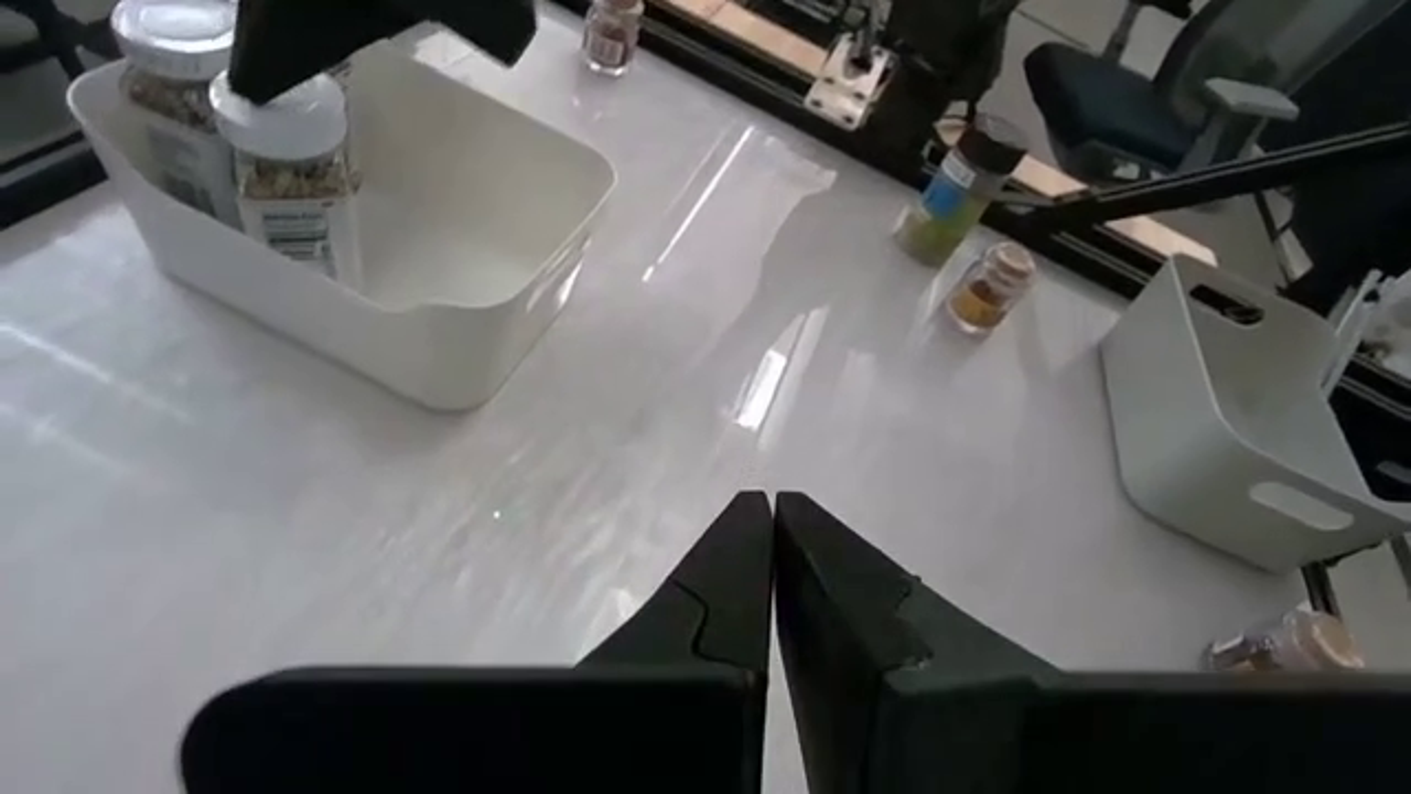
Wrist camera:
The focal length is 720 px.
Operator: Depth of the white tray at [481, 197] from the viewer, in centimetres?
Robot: 38.5 cm
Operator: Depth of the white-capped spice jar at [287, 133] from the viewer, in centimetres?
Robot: 27.0 cm
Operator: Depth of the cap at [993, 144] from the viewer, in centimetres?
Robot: 46.7 cm
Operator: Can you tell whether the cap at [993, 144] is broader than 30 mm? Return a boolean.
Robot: true
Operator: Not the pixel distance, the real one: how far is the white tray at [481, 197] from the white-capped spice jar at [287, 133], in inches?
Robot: 4.8 in
